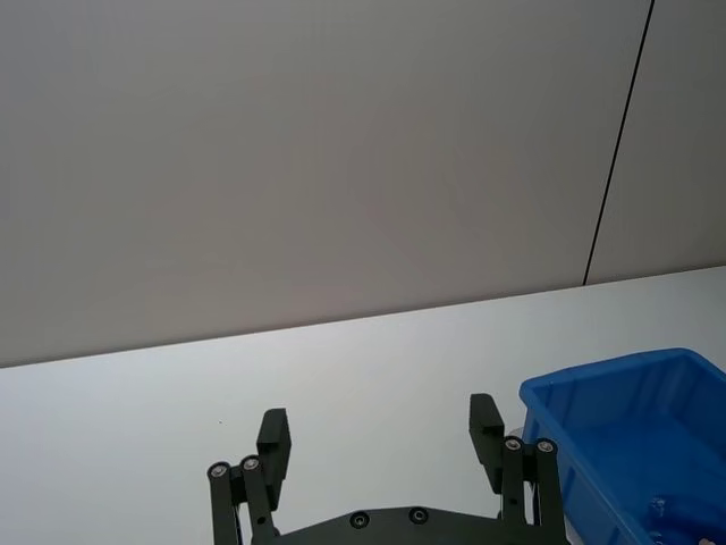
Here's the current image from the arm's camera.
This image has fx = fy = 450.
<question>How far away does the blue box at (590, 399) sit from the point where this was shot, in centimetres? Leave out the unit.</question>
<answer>39.0</answer>
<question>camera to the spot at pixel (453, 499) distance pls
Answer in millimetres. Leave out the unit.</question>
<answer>360</answer>
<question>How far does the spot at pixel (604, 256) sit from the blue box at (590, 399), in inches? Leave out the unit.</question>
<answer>12.1</answer>
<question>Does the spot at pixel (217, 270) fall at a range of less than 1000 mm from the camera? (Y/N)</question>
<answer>Y</answer>
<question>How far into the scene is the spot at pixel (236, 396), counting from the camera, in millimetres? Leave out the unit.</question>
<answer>453</answer>
